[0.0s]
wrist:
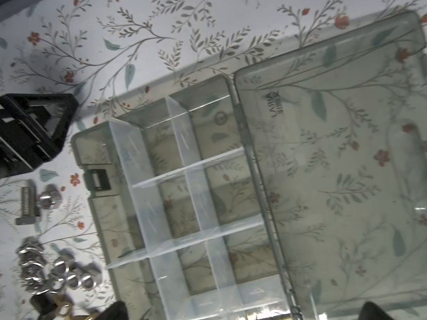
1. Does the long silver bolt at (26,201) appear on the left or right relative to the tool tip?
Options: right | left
left
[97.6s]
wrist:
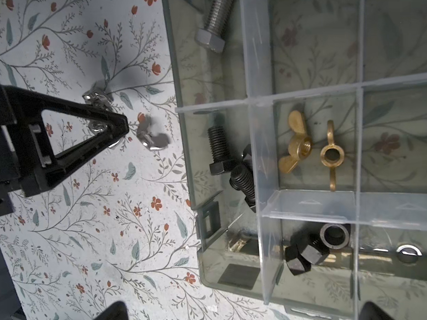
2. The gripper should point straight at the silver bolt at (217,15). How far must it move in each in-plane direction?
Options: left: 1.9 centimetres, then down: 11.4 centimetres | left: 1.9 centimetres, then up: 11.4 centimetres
left: 1.9 centimetres, then up: 11.4 centimetres
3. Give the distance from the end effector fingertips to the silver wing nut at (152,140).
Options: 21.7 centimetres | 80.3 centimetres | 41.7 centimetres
21.7 centimetres
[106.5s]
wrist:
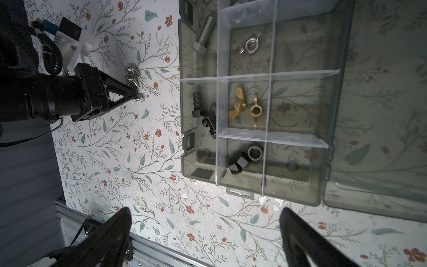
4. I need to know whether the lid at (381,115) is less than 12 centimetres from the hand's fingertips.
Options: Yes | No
No
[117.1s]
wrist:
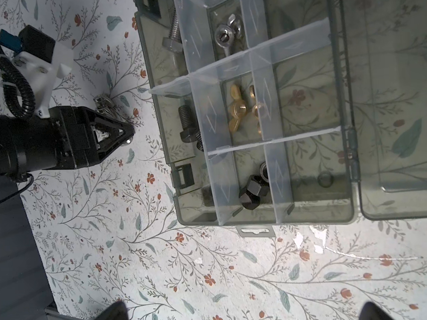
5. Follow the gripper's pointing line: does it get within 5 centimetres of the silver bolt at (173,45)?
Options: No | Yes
No
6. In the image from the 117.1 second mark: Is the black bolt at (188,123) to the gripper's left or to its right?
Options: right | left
left
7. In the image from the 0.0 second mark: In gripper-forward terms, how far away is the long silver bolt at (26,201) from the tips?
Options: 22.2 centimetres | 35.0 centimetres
22.2 centimetres
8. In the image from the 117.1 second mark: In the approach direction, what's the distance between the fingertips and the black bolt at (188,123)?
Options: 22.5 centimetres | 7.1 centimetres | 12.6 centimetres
22.5 centimetres
